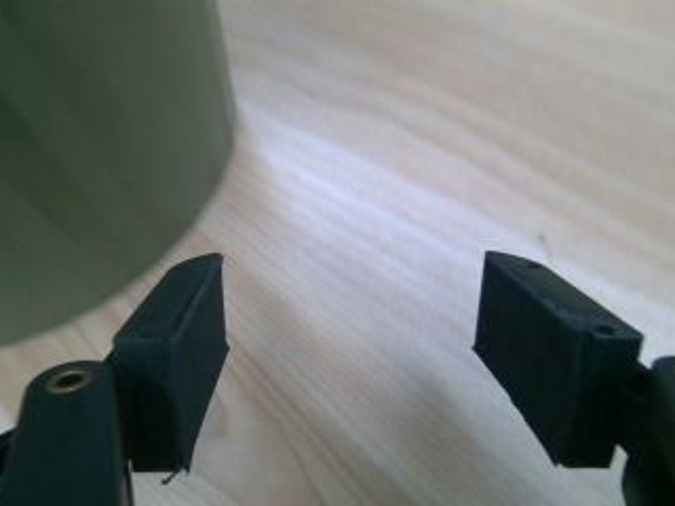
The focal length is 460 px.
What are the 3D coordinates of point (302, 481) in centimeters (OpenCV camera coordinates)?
(-0.9, 5.7, 11.3)

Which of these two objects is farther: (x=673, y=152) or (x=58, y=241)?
(x=673, y=152)

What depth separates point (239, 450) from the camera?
0.385ft

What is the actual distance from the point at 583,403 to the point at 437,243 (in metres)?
0.080

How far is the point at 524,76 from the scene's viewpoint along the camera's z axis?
0.179m

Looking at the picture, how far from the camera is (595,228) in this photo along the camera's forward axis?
0.145m

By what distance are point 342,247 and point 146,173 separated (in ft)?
0.203

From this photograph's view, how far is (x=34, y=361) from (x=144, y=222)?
0.053m

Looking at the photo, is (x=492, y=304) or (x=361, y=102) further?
(x=361, y=102)

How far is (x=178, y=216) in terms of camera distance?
0.474 feet

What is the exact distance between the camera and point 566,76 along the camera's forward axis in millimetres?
178

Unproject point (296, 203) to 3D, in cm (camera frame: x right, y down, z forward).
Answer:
(-1.4, -1.7, 15.4)

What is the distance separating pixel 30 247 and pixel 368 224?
9.5 centimetres

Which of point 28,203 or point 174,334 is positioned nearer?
point 174,334

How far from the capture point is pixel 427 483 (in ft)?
0.369

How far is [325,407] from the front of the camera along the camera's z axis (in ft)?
0.400

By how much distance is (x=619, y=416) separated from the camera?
68 mm

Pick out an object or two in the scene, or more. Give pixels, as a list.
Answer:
- green pot [26,159]
